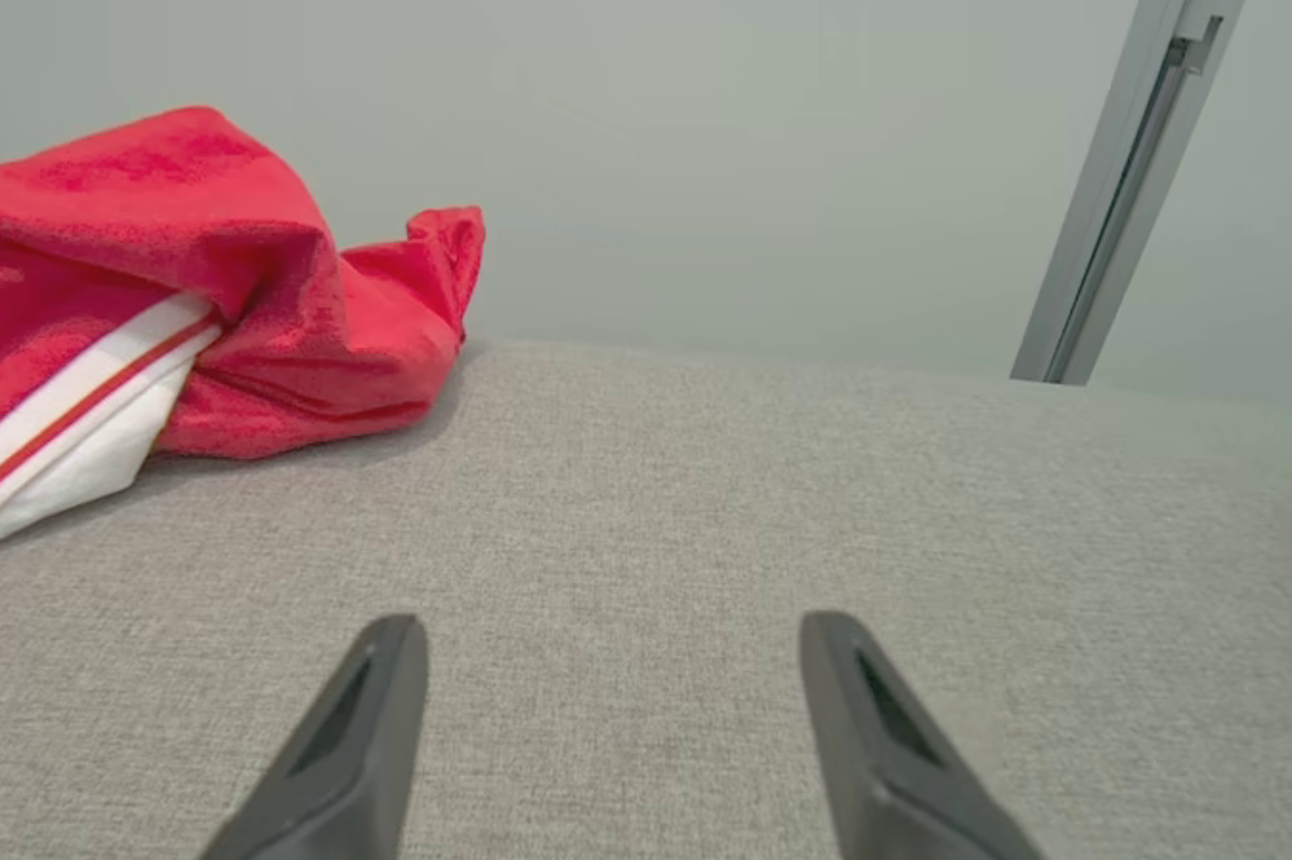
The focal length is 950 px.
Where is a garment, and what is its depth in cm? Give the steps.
Location: (123, 310)
Opposite edges: (96, 134), (183, 451)
Size in pixels = √((183 - 96)² + (451 - 134)²) = 329 px
Actual size ≈ 9.2 cm
Depth = focal length × actual size / size in pixels = 950 × 9.2 / 329 = 26.6 cm
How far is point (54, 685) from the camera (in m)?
0.214
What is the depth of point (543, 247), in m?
0.663
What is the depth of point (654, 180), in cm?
63.6
